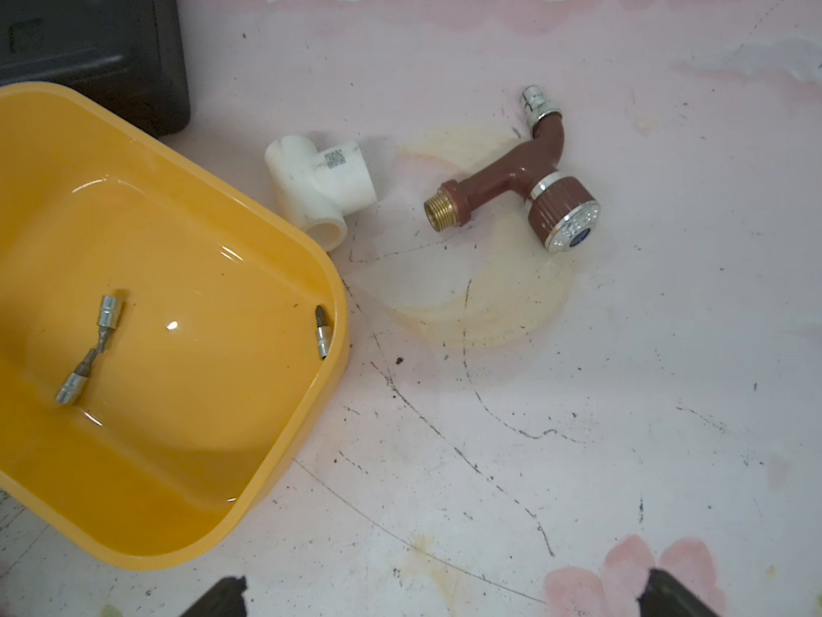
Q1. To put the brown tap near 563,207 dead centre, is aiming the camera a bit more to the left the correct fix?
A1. no

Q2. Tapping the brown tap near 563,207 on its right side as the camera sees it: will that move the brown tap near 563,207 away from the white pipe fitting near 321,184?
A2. no

